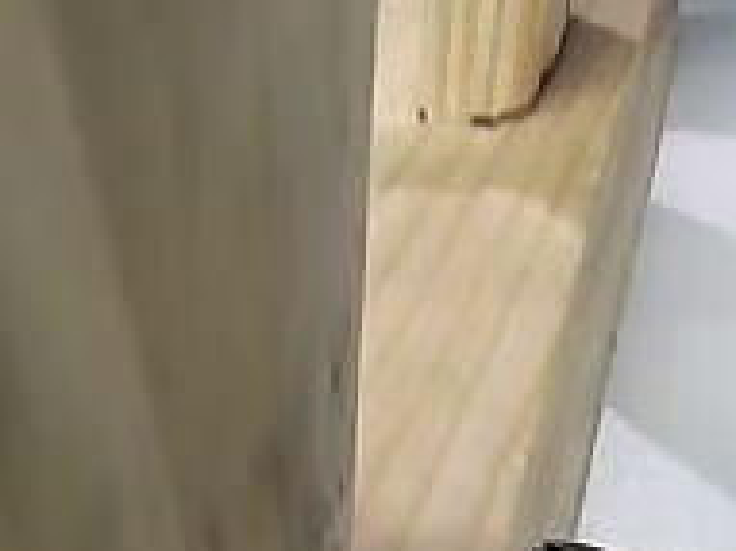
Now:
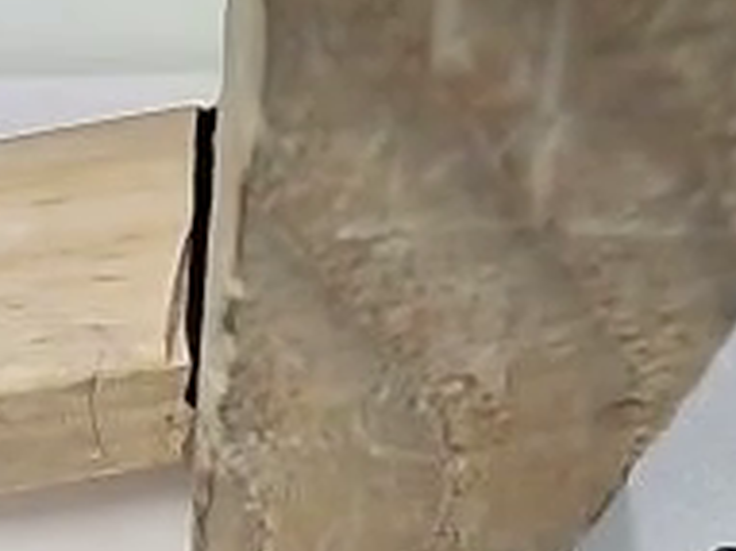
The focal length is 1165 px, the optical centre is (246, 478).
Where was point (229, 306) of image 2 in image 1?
moved
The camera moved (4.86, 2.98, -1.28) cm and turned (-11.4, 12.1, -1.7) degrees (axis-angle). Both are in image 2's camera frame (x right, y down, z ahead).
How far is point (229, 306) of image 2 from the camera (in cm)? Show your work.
In image 1: it moved, so can't triangulate
Depth ≈ 6.1 cm
